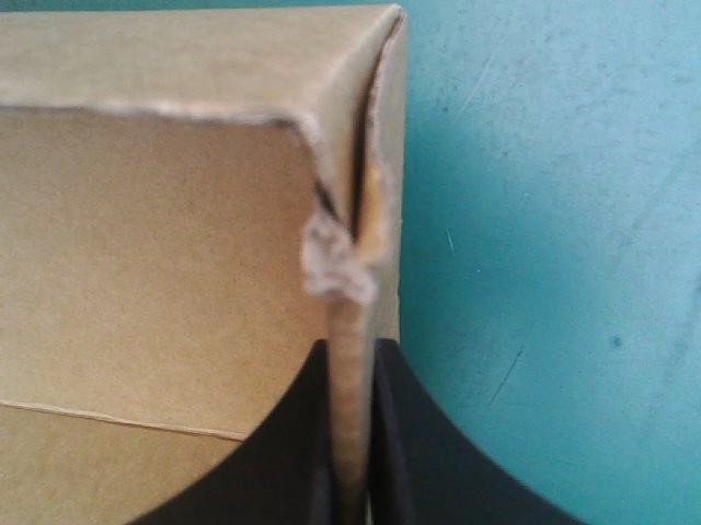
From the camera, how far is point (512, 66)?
222 mm

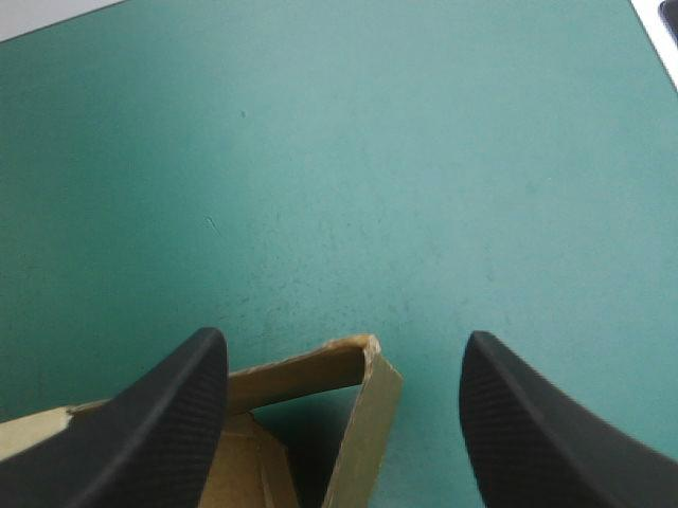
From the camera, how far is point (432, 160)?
384 mm

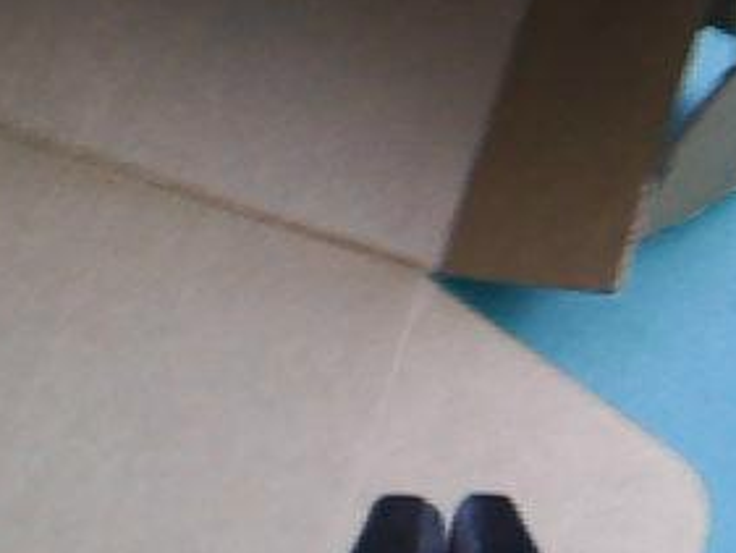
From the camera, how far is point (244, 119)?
380 mm

